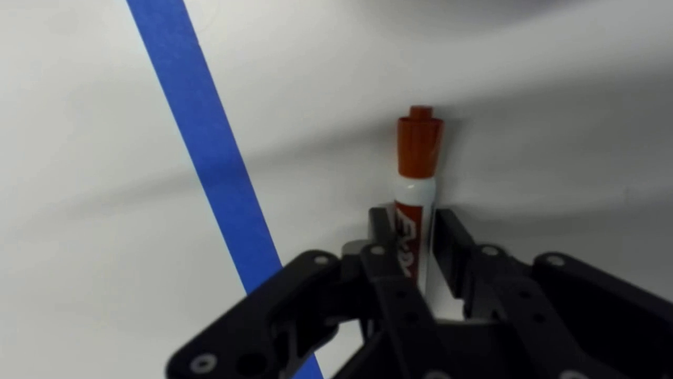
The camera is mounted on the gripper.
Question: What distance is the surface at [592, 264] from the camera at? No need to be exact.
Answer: Somewhere near 18 cm.

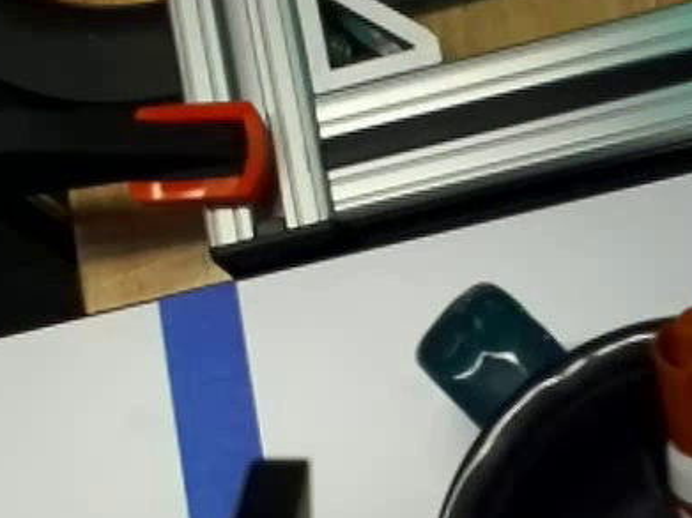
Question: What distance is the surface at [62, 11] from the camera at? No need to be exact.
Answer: Somewhere near 40 cm.

